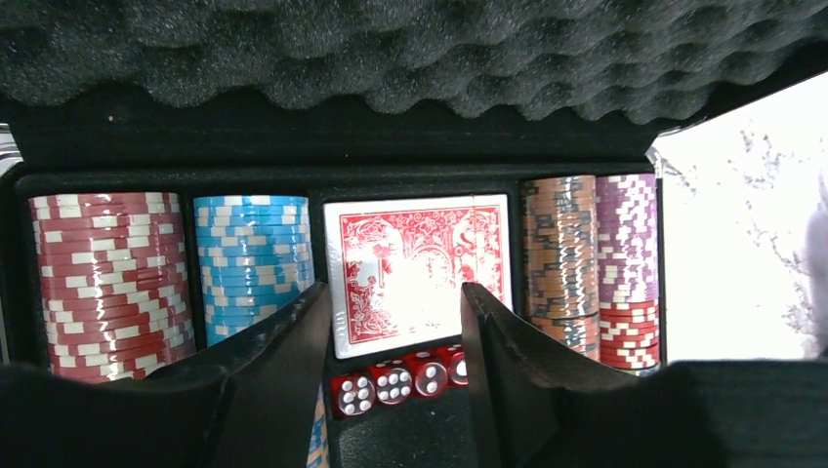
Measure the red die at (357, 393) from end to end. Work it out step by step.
Physical span ≈ 1.7 cm
Edges: (333, 398), (374, 390)
Span in the image = sqrt((374 - 333)^2 + (398 - 390)^2) = 42 px
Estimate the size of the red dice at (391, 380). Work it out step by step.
Physical span ≈ 1.9 cm
Edges: (386, 361), (398, 403)
Span in the image = sqrt((398 - 386)^2 + (403 - 361)^2) = 44 px
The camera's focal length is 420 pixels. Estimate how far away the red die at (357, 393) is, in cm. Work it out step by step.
Depth = focal length * physical span / span in the image = 420 * 1.7 / 42 = 17.0 cm
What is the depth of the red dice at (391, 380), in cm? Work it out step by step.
Depth = focal length * physical span / span in the image = 420 * 1.9 / 44 = 18.1 cm
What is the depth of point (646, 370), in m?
0.223
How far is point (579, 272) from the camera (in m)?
0.201
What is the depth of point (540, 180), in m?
0.201
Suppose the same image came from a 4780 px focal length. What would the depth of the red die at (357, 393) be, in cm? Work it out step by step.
Depth = focal length * physical span / span in the image = 4780 * 1.7 / 42 = 193.5 cm
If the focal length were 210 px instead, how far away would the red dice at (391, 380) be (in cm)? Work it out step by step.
Depth = focal length * physical span / span in the image = 210 * 1.9 / 44 = 9.1 cm
